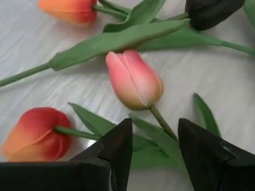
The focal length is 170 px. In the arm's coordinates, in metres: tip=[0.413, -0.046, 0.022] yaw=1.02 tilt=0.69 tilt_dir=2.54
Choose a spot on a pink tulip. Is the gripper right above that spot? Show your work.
Pink tulip: at (134, 78)
Spot straight below the gripper: (153, 129)
Error right in the image ≈ -0.014 m
Error up in the image ≈ 0.030 m
Image right, in the arm's axes = (cos(yaw), sin(yaw)) = (cos(1.02), sin(1.02)) = (0.523, 0.852)
Image up, in the arm's axes = (-sin(yaw), cos(yaw)) = (-0.852, 0.523)
Move = error right * image right + error up * image up = -0.014 * (0.523, 0.852) + 0.030 * (-0.852, 0.523) = (-0.033, 0.004) m
Target = tip + move = (0.413, -0.046) + (-0.033, 0.004) = (0.380, -0.042) m
Length of the move = sqrt((-0.033)^2 + 0.004^2) = 0.033 m
Lined up (within 0.02 m)? 0.033 >= 0.02, so no
